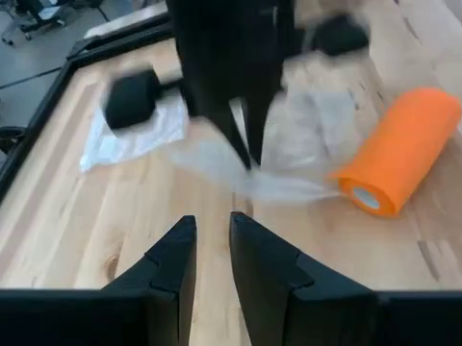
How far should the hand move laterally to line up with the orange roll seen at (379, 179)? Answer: Probably 128 millimetres right.
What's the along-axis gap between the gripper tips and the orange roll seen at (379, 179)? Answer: 111 millimetres along the approach axis.
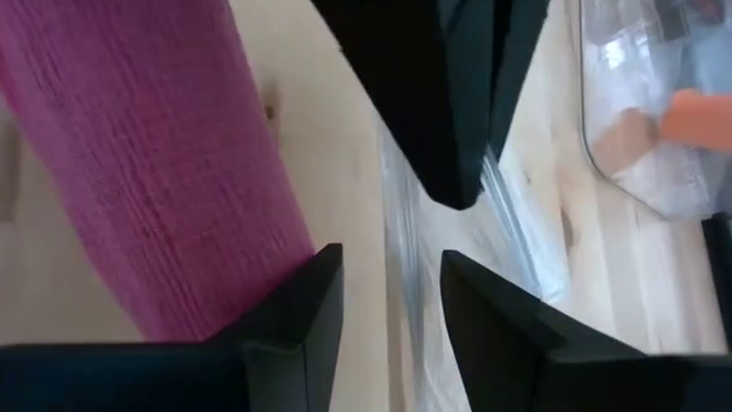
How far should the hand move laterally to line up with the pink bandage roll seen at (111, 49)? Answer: Probably 59 millimetres left.
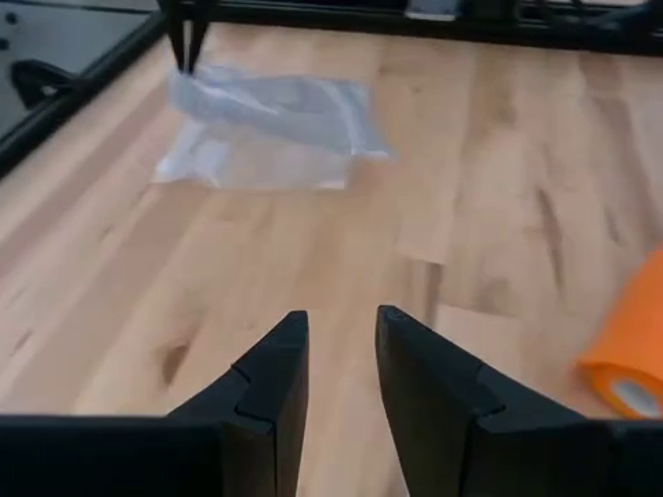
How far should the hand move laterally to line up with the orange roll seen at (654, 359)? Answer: Probably 149 millimetres right.
